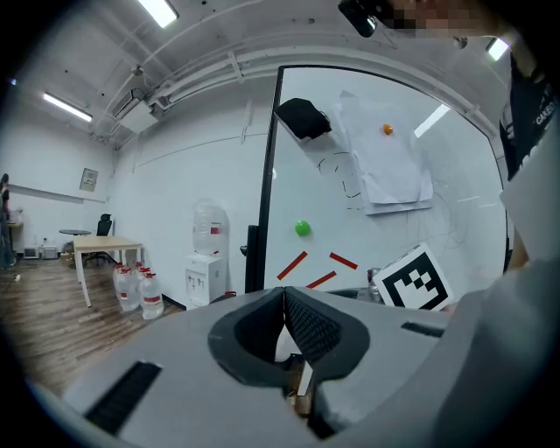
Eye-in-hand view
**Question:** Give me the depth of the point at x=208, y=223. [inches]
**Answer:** 42.3

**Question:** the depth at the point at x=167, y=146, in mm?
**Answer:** 1565

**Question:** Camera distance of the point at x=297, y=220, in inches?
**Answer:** 10.5

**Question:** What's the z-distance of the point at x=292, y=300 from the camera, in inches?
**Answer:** 3.7

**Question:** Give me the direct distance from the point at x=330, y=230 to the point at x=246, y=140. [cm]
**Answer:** 144.7

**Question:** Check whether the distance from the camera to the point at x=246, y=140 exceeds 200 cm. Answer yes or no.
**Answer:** No.

